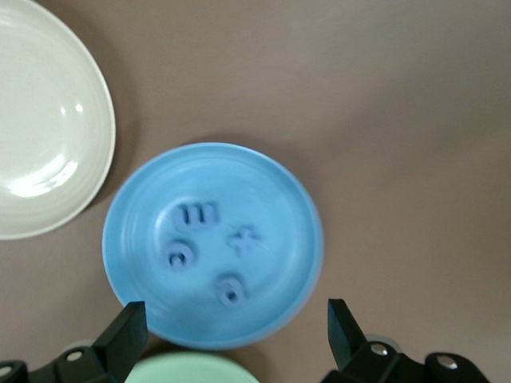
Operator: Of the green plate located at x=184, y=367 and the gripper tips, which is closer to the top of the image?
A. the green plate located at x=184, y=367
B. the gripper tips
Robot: B.
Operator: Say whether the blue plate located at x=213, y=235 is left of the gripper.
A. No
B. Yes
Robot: B.
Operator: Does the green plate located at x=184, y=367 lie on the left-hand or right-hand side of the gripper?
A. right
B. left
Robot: B.
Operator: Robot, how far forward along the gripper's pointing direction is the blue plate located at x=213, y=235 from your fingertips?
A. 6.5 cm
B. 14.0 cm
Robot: B.
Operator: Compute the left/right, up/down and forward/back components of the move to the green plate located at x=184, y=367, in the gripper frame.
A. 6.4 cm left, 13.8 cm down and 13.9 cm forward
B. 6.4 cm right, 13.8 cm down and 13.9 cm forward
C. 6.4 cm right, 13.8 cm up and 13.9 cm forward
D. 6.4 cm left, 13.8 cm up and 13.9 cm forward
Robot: A.
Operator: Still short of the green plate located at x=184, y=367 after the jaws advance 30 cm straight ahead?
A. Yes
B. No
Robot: B.
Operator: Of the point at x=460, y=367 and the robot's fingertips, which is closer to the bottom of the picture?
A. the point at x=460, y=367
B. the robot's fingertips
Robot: A.
